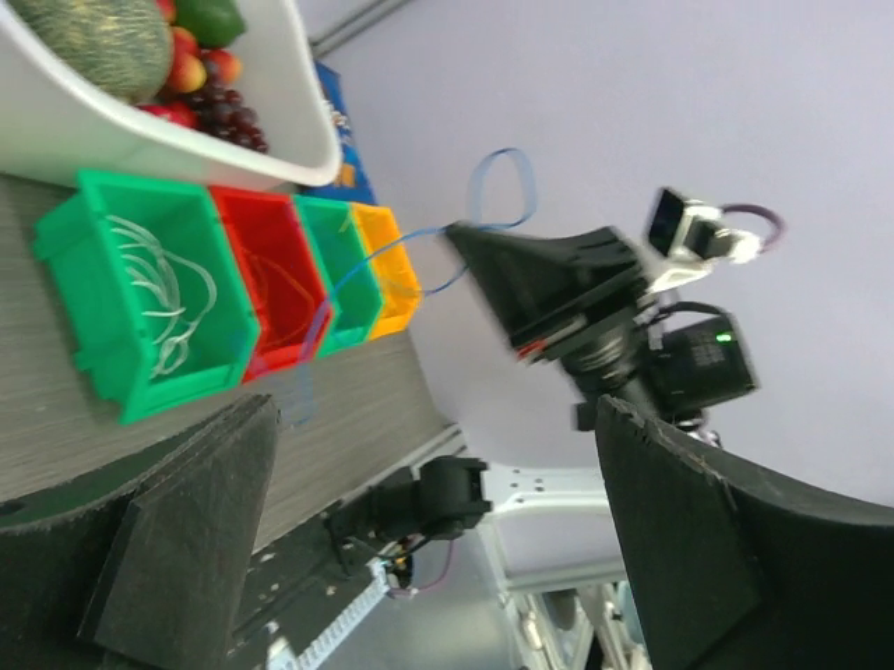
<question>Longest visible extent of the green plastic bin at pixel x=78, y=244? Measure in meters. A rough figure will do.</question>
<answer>0.18 meters</answer>
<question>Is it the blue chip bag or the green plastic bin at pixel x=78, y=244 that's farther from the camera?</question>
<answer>The blue chip bag</answer>
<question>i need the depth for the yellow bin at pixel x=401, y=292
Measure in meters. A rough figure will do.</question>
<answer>0.81 meters</answer>
